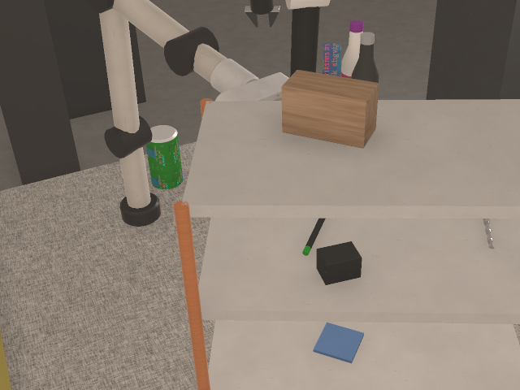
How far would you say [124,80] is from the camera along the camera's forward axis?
3.942ft

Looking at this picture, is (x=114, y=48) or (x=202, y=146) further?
(x=114, y=48)

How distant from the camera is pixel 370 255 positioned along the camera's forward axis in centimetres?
82.8

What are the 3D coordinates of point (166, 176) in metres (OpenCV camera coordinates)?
(-0.191, -0.037, 1.444)

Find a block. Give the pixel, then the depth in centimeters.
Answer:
(339, 262), 77.5 centimeters

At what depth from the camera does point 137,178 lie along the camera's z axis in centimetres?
132.4

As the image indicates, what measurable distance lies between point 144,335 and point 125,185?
0.322 metres

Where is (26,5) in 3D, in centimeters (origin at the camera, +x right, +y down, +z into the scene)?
(-78.0, -63.4, 237.3)

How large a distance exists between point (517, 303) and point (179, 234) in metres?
0.367

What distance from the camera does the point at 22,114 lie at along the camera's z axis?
2.569m

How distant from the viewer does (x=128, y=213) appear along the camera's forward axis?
1.355 metres

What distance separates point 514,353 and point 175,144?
0.783 m

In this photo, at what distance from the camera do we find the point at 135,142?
127.3 centimetres

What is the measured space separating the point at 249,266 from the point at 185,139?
2190 millimetres

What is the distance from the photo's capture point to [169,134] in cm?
141.3

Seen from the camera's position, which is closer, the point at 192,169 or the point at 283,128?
the point at 192,169

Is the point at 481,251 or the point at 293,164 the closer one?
the point at 293,164

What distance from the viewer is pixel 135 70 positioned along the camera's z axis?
10.307 ft

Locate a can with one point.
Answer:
[164,158]
